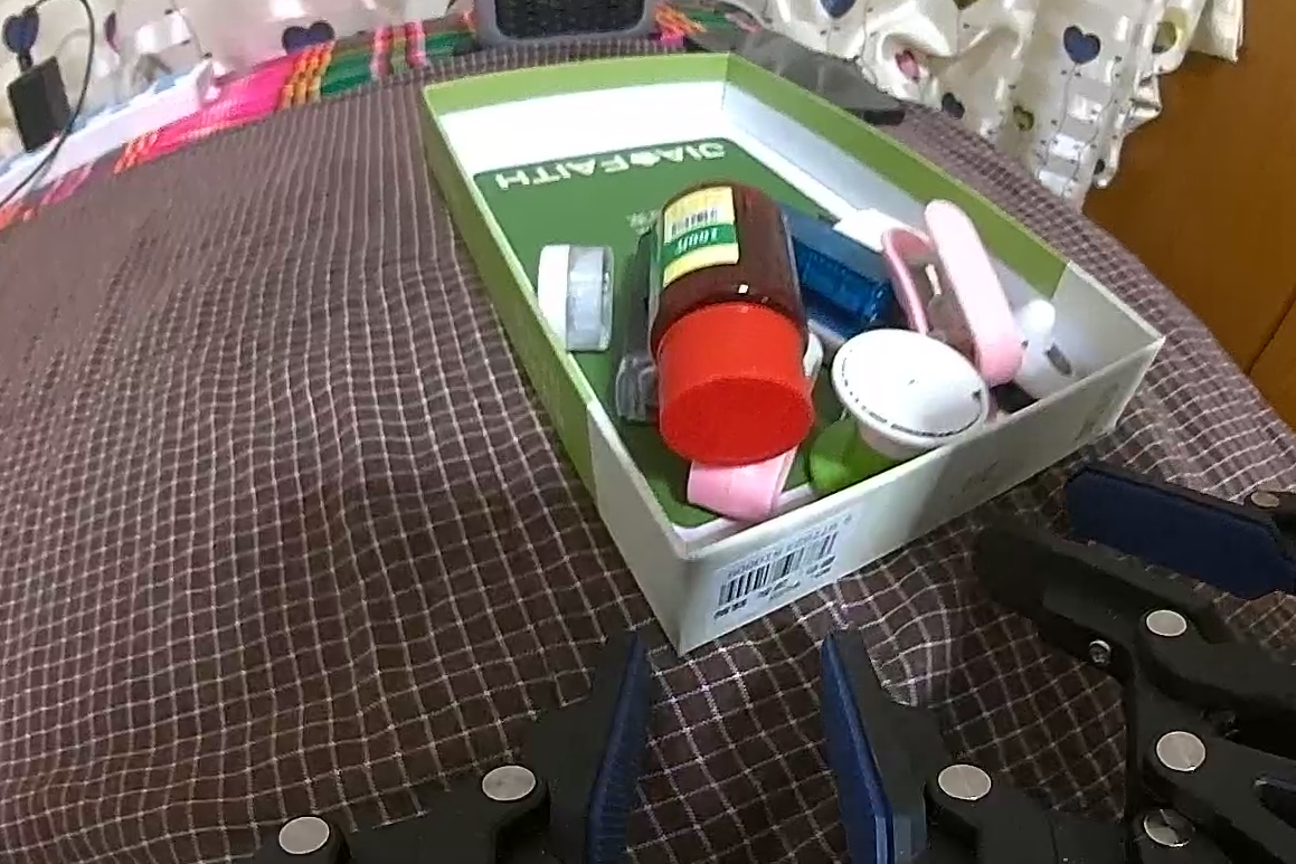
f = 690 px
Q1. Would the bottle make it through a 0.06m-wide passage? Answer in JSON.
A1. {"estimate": true}

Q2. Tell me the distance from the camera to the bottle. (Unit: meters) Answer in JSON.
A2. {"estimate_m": 0.114}

